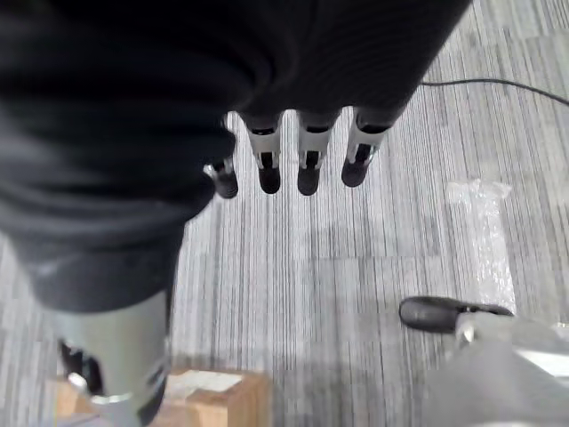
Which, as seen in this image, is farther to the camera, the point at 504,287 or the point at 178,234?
the point at 504,287

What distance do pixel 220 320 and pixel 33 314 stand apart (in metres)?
0.66

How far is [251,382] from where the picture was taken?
1.967 feet

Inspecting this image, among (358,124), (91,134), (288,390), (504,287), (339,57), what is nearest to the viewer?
(91,134)

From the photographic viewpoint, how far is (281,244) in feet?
2.22

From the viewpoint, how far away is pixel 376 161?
0.64 m

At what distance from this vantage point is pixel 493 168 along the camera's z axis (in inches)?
22.47

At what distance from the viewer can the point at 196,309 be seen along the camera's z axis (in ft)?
2.37

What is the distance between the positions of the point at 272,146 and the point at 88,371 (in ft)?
0.41

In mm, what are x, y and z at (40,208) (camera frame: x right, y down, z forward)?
(-38, -3, 47)

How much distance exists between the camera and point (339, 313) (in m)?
0.61

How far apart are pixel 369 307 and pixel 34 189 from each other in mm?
630

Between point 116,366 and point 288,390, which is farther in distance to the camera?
point 288,390

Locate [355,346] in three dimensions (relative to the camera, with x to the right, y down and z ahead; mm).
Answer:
(180, 249, 592)

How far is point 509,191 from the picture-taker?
1.823 feet

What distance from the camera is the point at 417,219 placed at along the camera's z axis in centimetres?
59.5

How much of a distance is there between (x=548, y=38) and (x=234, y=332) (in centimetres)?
94.7

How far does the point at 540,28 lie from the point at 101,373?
3.071 feet

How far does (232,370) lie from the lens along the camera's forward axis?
664 millimetres

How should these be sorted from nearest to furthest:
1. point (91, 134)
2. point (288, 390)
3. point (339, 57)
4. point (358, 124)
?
point (91, 134)
point (339, 57)
point (358, 124)
point (288, 390)

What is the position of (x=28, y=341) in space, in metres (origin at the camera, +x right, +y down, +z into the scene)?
(-0.756, 0.355, 0.888)

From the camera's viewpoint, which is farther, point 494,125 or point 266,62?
point 494,125

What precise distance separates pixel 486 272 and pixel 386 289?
0.19 m
